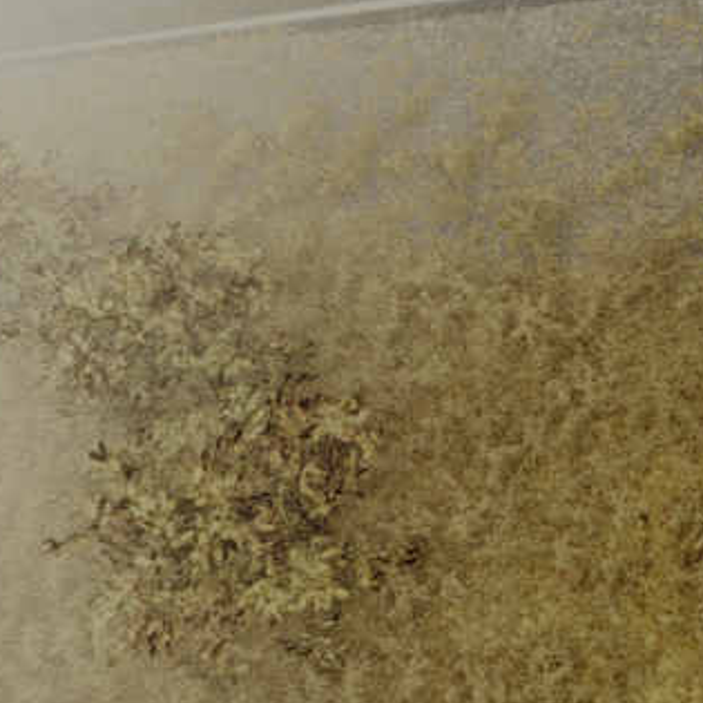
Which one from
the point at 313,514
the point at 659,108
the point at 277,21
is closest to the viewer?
the point at 313,514

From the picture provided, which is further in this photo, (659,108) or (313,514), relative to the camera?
(659,108)

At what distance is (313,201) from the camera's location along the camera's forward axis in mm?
10380

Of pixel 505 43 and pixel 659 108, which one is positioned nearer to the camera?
pixel 659 108

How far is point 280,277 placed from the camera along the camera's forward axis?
9381mm

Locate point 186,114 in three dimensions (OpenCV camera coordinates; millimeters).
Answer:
(-2636, -3847, 12662)

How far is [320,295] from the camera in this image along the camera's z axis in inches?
371

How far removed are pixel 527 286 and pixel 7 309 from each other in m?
8.19

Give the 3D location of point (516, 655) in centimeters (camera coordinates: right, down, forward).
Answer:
(147, 269, 595)

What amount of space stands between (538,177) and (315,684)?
19.4 feet

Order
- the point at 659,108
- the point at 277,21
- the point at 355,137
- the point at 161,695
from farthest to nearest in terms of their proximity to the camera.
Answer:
the point at 277,21 > the point at 355,137 > the point at 161,695 > the point at 659,108

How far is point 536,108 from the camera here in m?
8.40

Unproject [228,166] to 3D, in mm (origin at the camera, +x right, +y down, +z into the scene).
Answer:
(-1814, -2805, 11676)

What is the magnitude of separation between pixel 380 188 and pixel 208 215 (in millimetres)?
3325

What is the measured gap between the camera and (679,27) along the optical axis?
25.7ft

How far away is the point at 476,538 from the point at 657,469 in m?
1.78

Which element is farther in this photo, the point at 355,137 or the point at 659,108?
the point at 355,137

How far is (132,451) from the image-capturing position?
619cm

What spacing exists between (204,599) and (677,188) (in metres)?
5.94

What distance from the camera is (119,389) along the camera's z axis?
8016 mm

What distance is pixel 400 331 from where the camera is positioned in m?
8.43

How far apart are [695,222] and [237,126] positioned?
8119 millimetres

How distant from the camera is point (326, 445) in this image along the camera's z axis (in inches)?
301
